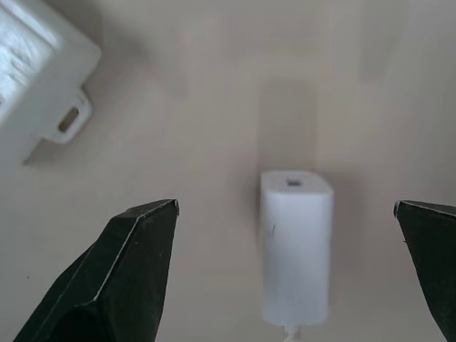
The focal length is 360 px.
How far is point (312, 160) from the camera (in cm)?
15.1
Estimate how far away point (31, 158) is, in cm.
14.1
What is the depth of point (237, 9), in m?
0.136
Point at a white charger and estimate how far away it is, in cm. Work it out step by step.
Position in the image: (296, 246)
Edge pixels: (262, 255), (330, 256)
Size in the image = √((330 - 262)² + (256 - 255)²) = 68 px
Actual size ≈ 2.3 cm
Distance from the camera = focal length × actual size / size in the image = 360 × 2.3 / 68 = 12.2 cm
